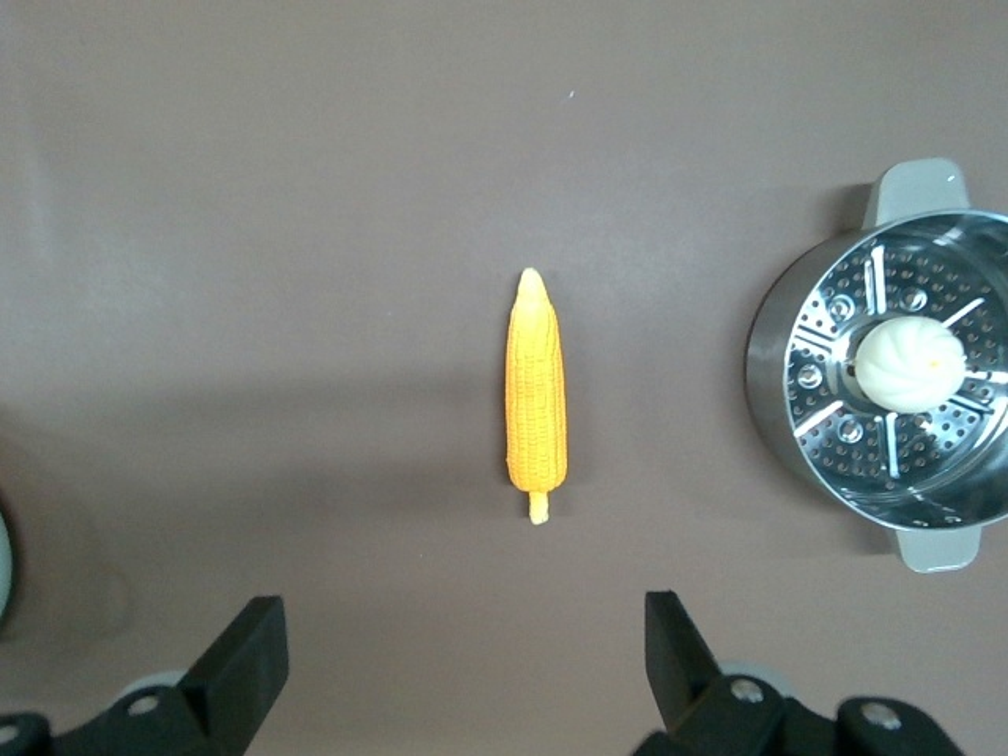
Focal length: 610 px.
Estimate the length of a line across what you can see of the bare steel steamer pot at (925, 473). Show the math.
Physical size ≈ 25.3 cm
Edges: (877, 183), (877, 522)
Size in pixels = 522 − 183 = 339 px
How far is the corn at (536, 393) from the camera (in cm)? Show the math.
Physical size ≈ 20.7 cm
Edges: (536, 271), (536, 523)
Size in pixels = 523 − 271 = 252 px
Distance = focal length × physical size ÷ size in pixels = 610 × 20.7 ÷ 252 = 50.1 cm
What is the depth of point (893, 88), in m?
0.483
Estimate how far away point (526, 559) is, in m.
0.535
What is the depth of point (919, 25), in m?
0.477
